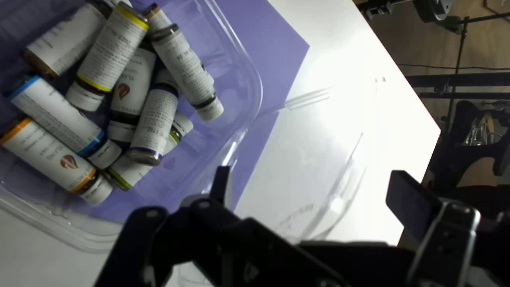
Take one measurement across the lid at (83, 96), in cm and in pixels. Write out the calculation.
Actual span ≈ 1.4 cm
Endpoints: (78, 108), (87, 90)
Apparent span = √((87 - 78)² + (108 - 90)²) = 20 px
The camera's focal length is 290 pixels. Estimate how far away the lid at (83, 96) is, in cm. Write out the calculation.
Distance = focal length × actual span / apparent span = 290 × 1.4 / 20 = 20.3 cm
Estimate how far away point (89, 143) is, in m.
0.21
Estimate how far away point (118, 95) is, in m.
0.22
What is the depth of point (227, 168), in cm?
15.2
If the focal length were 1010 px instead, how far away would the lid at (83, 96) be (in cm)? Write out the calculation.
Distance = focal length × actual span / apparent span = 1010 × 1.4 / 20 = 70.7 cm
